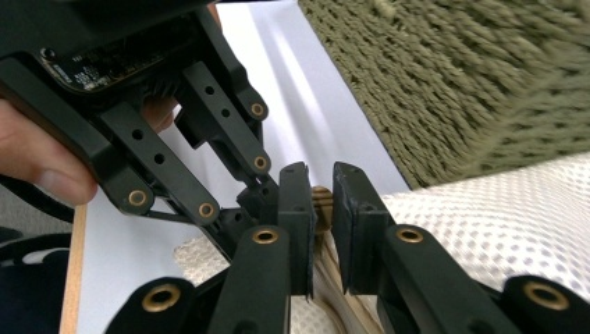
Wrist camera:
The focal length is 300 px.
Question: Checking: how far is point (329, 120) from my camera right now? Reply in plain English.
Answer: It's 22.0cm away.

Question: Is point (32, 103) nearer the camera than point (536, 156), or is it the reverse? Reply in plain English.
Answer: Point (32, 103) sits closer.

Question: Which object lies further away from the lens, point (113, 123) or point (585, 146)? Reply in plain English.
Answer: Point (585, 146) is farther.

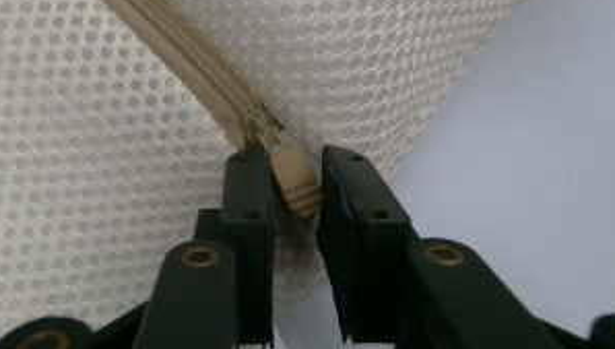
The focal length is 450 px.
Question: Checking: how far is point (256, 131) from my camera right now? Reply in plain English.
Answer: It's 10.1cm away.

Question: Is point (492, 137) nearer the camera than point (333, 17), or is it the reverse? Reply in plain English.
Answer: Point (333, 17) sits closer.

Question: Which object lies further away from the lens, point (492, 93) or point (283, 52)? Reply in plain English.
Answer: Point (492, 93) is farther.

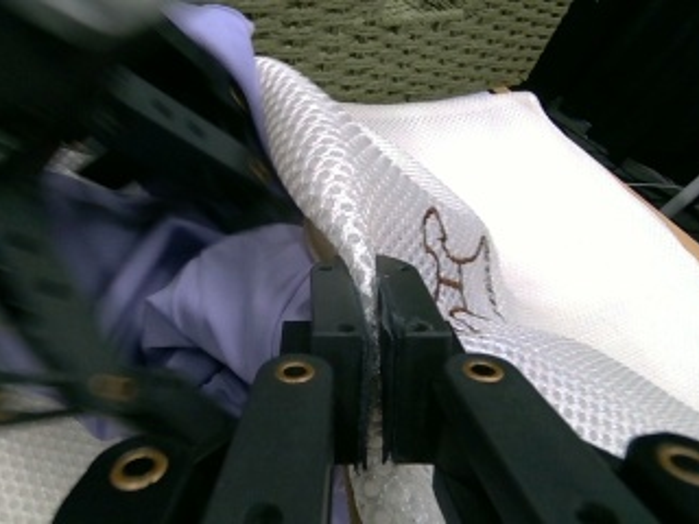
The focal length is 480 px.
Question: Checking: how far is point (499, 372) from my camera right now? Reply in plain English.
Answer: It's 7.1cm away.

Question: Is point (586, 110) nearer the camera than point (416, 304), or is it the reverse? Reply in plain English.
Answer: Point (416, 304) sits closer.

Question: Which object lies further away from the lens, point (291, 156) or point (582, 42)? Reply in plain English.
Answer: Point (582, 42) is farther.

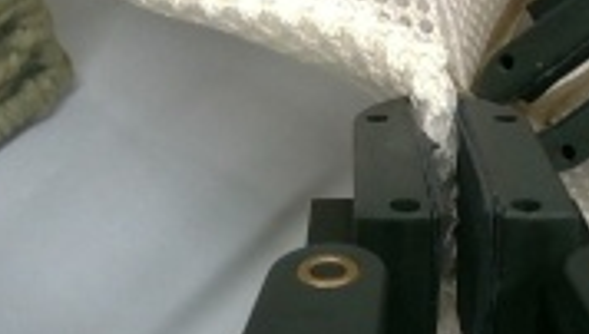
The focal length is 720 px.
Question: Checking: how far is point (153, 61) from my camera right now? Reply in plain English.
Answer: It's 16.9cm away.

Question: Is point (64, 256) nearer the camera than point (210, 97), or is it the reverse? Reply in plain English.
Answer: Point (64, 256) sits closer.

